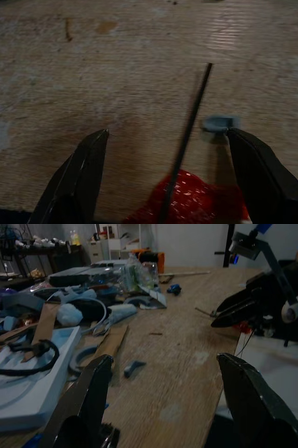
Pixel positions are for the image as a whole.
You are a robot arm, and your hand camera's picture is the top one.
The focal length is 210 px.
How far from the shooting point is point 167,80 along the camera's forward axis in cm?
13.0

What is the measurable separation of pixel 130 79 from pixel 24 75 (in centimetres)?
7.3

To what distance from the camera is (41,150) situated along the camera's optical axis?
121 mm

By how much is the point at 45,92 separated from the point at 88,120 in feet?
0.120

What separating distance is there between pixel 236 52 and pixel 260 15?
0.127 ft

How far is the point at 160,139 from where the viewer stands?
117mm

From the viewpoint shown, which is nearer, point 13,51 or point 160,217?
point 160,217

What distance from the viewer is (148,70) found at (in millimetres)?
134

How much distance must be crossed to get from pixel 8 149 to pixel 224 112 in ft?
0.416

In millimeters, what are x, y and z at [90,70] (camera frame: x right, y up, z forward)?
(-39, 28, 138)

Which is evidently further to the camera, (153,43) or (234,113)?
(153,43)

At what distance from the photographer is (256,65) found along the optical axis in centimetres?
12.8

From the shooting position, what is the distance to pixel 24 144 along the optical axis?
0.404ft

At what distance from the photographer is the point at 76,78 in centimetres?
13.7

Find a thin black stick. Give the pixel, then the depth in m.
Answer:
(188, 131), 0.117 m

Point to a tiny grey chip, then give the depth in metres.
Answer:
[219,123], 0.117 metres

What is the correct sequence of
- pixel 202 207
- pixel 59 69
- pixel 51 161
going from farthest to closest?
pixel 59 69
pixel 51 161
pixel 202 207

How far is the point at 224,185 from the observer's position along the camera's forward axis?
0.101 m

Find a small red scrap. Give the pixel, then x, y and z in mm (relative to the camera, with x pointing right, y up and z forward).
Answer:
[193,203], at (20, -42, 97)

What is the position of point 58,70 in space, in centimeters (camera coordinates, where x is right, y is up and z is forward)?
(-6.1, 2.8, 14.0)
